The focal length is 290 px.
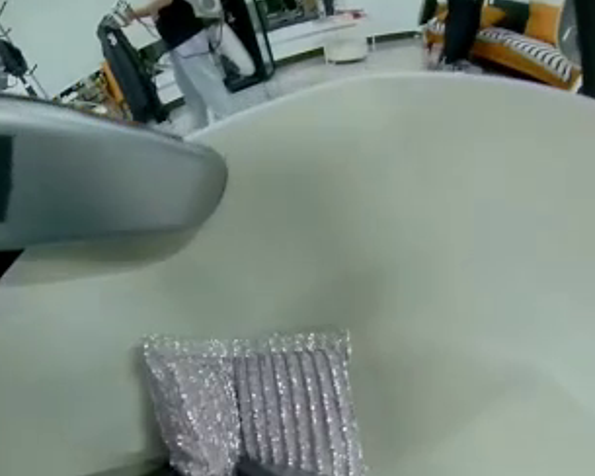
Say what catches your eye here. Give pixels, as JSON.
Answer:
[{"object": "scrubber", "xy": [254, 402]}]

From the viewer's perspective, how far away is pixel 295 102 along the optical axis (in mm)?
106

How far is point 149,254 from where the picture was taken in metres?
0.093

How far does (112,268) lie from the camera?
0.088 m

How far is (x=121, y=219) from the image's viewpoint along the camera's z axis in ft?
0.232
